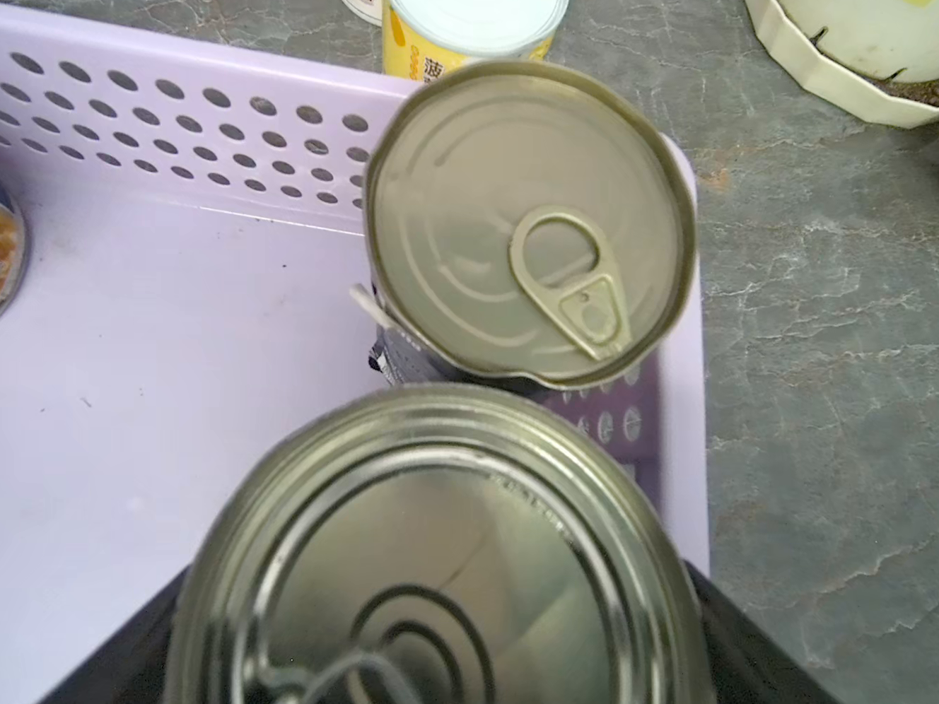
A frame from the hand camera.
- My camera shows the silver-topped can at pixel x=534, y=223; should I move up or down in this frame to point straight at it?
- up
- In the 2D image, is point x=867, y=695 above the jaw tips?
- no
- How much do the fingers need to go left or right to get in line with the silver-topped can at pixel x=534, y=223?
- right 0.8 inches
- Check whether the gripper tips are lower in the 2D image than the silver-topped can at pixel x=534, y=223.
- yes
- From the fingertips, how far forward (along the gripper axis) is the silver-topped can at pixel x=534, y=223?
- 1.5 inches
